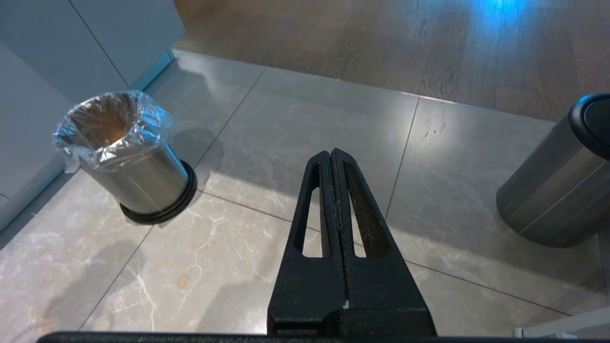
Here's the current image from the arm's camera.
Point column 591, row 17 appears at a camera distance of one hundred twenty-five centimetres.
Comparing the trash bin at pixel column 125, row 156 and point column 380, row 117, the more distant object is point column 380, row 117.
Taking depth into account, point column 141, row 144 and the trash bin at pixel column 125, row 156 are four centimetres apart.
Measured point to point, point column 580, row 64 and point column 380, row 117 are seventy-eight centimetres apart.
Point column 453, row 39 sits one hundred twenty-three centimetres from the camera.
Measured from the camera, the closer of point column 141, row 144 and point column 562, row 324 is point column 562, row 324.
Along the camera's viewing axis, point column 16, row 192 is eighty-three centimetres out.
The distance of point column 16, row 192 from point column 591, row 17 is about two hundred thirteen centimetres.
